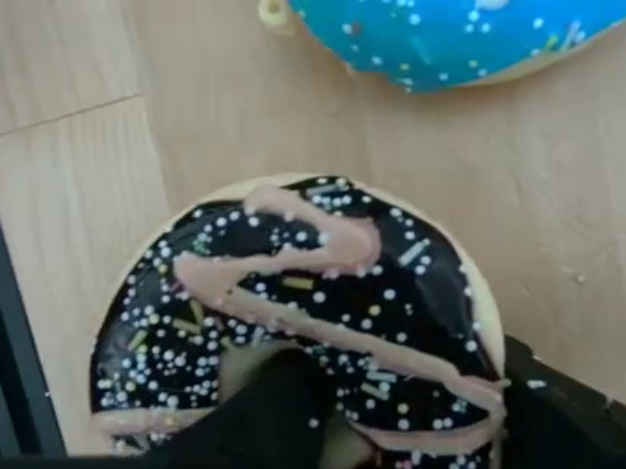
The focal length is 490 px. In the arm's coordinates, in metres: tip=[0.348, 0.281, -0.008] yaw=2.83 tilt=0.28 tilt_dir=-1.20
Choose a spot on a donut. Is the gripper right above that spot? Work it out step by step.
Donut: pixel (299, 263)
Spot straight below the gripper: (402, 356)
Gap right in the image ≈ -0.014 m
Gap up in the image ≈ 0.025 m
Image right, in the arm's axes = (cos(yaw), sin(yaw)) = (cos(2.83), sin(2.83)) = (-0.952, 0.307)
Image up, in the arm's axes = (-sin(yaw), cos(yaw)) = (-0.307, -0.952)
Move = gap right · image right + gap up · image up = -0.014 · (-0.952, 0.307) + 0.025 · (-0.307, -0.952) = (0.006, -0.028) m
Target = tip + move = (0.348, 0.281) + (0.006, -0.028) = (0.354, 0.253) m
Distance to move = √(0.006² + (-0.028)²) = 0.029 m
Lined up (within 0.02 m)? 0.029 ≥ 0.02, so no
